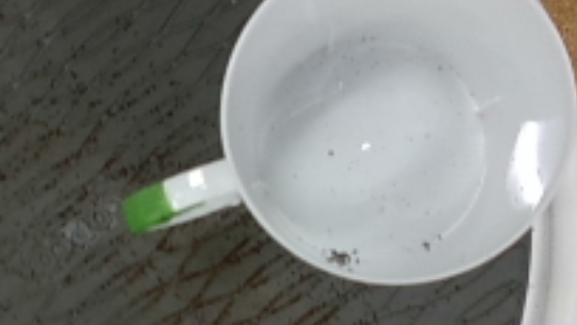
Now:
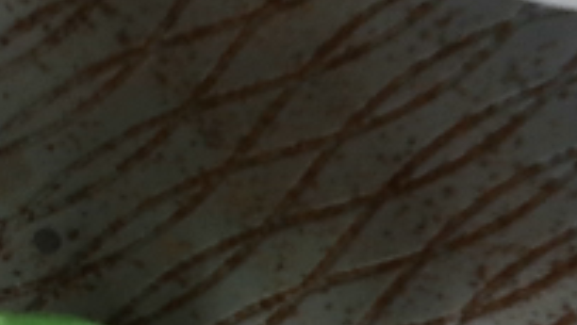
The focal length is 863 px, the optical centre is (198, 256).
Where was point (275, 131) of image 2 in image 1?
[228, 315]
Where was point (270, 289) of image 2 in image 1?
out of view
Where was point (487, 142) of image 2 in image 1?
[322, 317]
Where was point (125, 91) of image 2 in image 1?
[161, 300]
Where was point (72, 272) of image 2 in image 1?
out of view
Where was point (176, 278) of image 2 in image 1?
out of view
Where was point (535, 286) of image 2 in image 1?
out of view
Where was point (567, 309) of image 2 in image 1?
out of view
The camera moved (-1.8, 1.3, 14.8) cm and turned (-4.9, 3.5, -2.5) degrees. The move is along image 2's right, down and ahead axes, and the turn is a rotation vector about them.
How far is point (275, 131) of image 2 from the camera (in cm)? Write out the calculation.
In image 1: (228, 315)
Lens distortion: small
Corrected for the turn = (228, 315) rotated by (4.9, -3.5, 2.5) degrees = (174, 241)
Shift in y = 241 - 131 = 110 px
Pixels from centre = 241 - 256 = -15 px
Depth = (focal length · move down - pixels from centre · move ahead) / shift = (863 · 1.3 - (-15) · 14.8) / 110 = (1121.9 - (-222)) / 110 = 1343.9 / 110 = 12.2 cm
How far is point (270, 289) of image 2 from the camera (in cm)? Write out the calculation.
In image 1: out of view, so can't triangulate
Depth ≈ 12.0 cm
